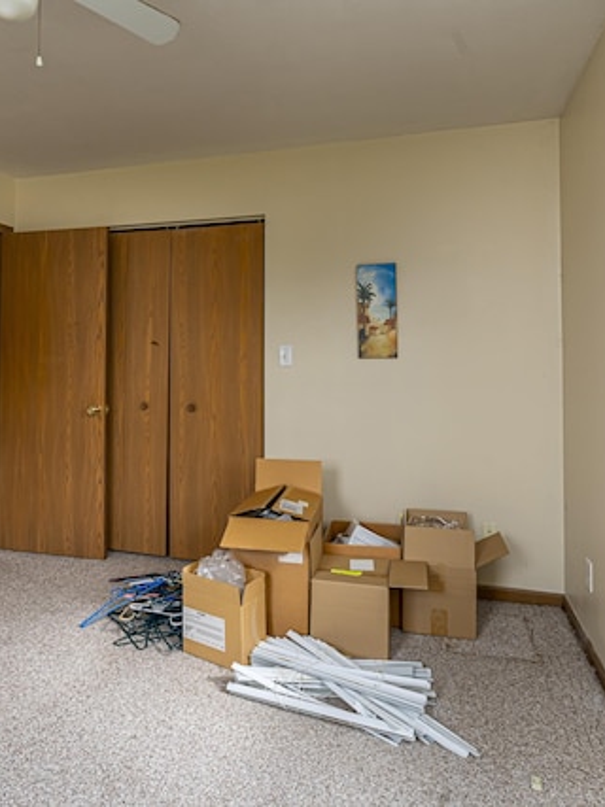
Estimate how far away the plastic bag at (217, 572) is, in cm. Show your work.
Edge pixels: (197, 562), (246, 579)
True size: about 21.8 cm
Size in the image = sqrt((246 - 197)^2 + (579 - 562)^2) = 52 px
Focal length: about 520 px
Distance = focal length * true size / size in the image = 520 * 21.8 / 52 = 218.0 cm
